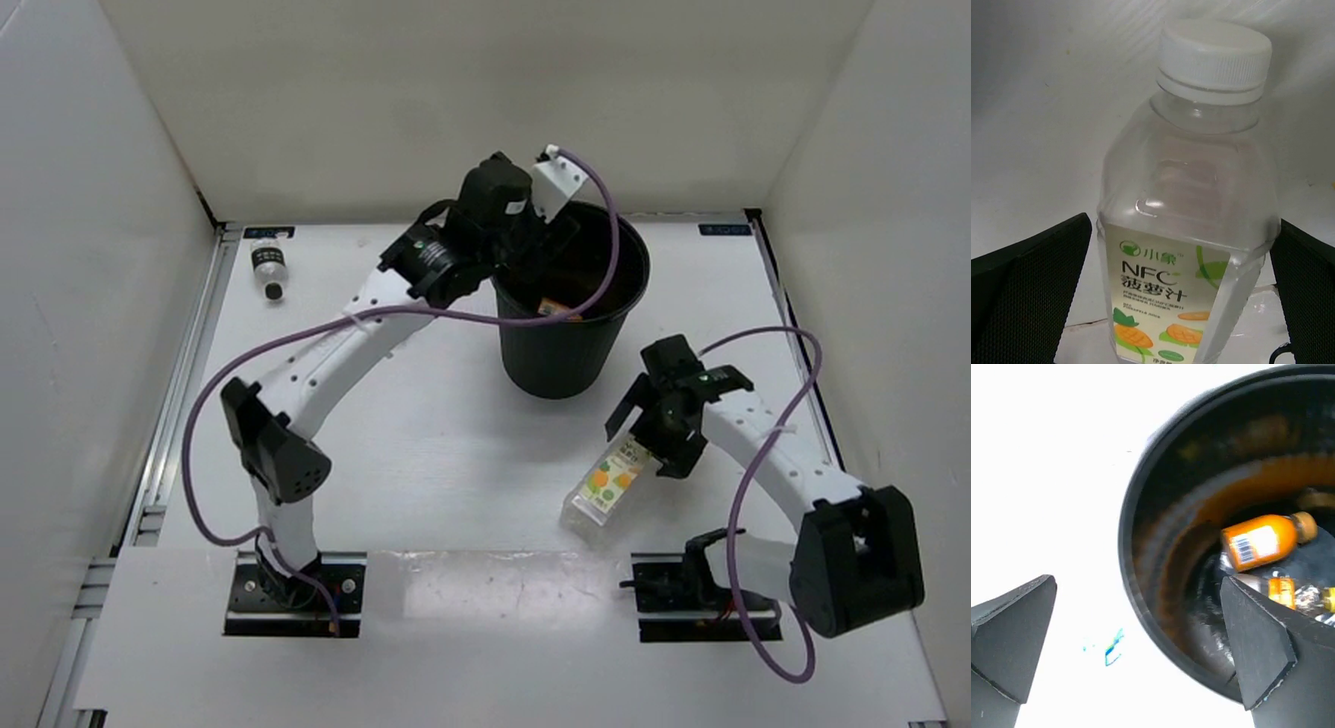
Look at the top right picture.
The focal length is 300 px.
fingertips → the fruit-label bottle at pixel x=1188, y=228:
34 mm.
